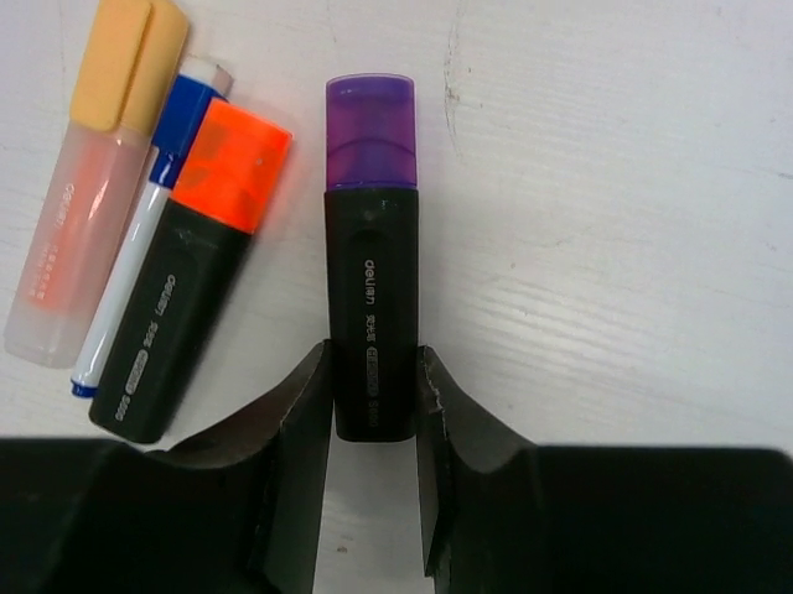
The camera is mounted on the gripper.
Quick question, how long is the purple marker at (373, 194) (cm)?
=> roughly 10.1 centimetres
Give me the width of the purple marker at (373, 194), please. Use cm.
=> roughly 2.5 centimetres
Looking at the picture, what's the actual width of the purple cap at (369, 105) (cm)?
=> roughly 2.4 centimetres
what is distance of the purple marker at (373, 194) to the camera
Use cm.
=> roughly 12.9 centimetres
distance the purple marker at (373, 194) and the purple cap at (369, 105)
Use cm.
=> roughly 2.3 centimetres
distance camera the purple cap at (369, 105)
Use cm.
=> roughly 12.8 centimetres
